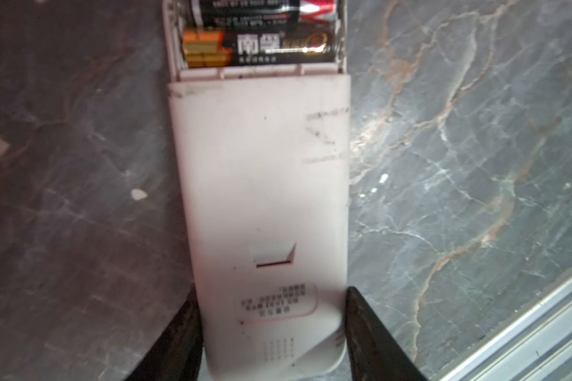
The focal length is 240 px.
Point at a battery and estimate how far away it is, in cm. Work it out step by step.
Pixel: (246, 6)
Edges: (191, 5), (336, 6)
Apparent size = sqrt((336 - 191)^2 + (6 - 5)^2) = 145 px
Real size ≈ 4.1 cm
Distance = focal length * real size / apparent size = 240 * 4.1 / 145 = 6.8 cm
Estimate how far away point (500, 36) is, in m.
0.096
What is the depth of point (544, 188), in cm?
11.9
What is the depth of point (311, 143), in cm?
7.3
